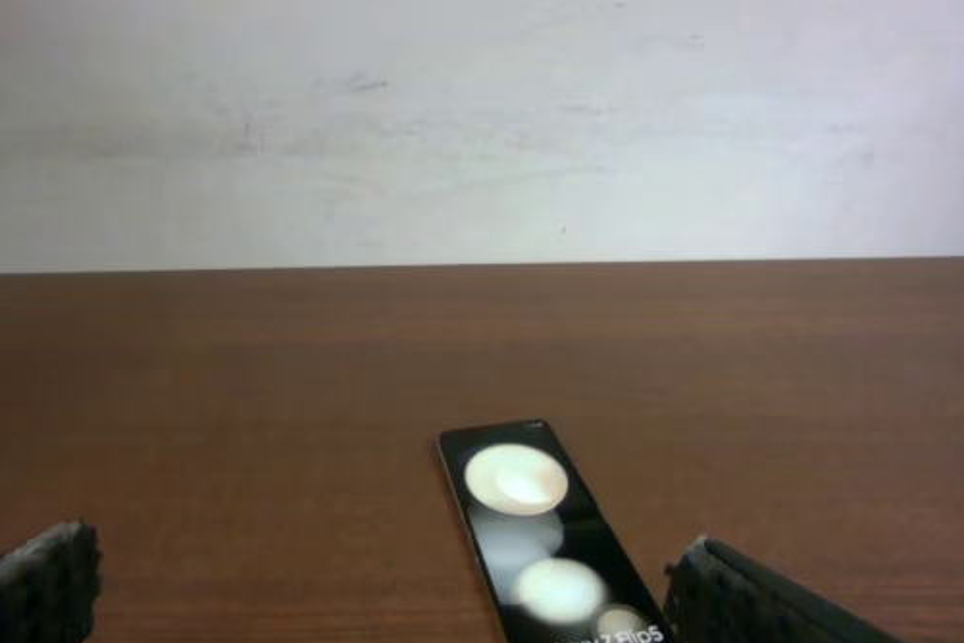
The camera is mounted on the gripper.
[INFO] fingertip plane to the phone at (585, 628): 11.4 cm.
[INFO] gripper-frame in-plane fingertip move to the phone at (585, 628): Right by 8.1 cm, down by 15.1 cm.
